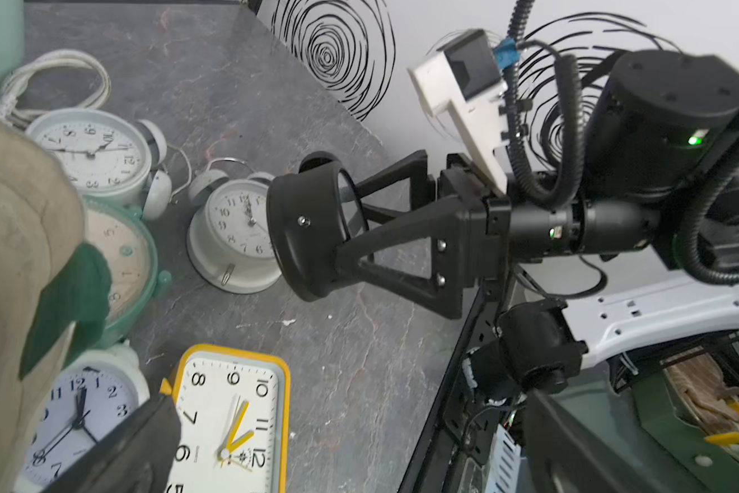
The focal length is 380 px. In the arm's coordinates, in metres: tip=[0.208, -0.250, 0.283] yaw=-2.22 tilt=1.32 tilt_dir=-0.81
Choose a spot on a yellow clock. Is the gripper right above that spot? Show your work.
Yellow clock: at (225, 436)
Where the gripper would land: below the picture
Gap right in the picture ≈ 0.033 m
Gap up in the picture ≈ 0.056 m
Picture right, in the arm's axes = (cos(yaw), sin(yaw)) = (cos(-2.22), sin(-2.22)) = (-0.605, -0.797)
Picture up, in the arm's axes = (-sin(yaw), cos(yaw)) = (0.797, -0.605)
Move = gap right · picture right + gap up · picture up = 0.033 · (-0.605, -0.797) + 0.056 · (0.797, -0.605) = (0.025, -0.060) m
Goal = tip + move = (0.208, -0.250) + (0.025, -0.060) = (0.233, -0.310) m
Length of the move = √(0.025² + (-0.060)²) = 0.065 m
Lined up (within 0.02 m)? 0.065 ≥ 0.02, so no
